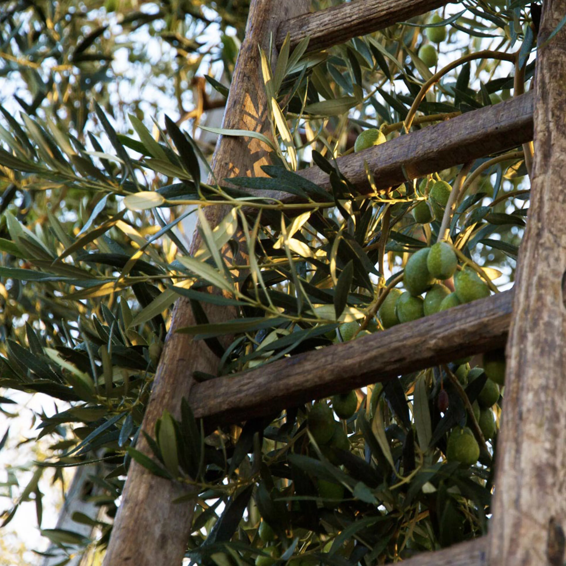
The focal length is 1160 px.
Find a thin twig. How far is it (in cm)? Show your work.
Location: (470, 414)
Edges: (444, 365), (489, 461)
Size in the image = √((489 - 444)² + (461 - 365)²) = 106 px
Physical size ≈ 6.6 cm
Distance from the camera = focal length · physical size / size in the image = 1160 · 6.6 / 106 = 72.2 cm
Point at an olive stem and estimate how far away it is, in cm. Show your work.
Location: (517, 93)
Edges: (517, 52), (531, 178)
Size in the image = √((531 - 517)² + (178 - 52)²) = 127 px
Physical size ≈ 8.7 cm
Distance from the camera = focal length · physical size / size in the image = 1160 · 8.7 / 127 = 79.5 cm
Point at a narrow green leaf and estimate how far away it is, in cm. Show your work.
Location: (232, 326)
Edges: (178, 331), (285, 320)
Size in the image = √((285 - 178)² + (331 - 320)²) = 108 px
Physical size ≈ 6.3 cm
Distance from the camera = focal length · physical size / size in the image = 1160 · 6.3 / 108 = 67.7 cm
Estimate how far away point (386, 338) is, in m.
0.647
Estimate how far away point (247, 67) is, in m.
0.872
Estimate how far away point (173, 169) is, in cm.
71.3
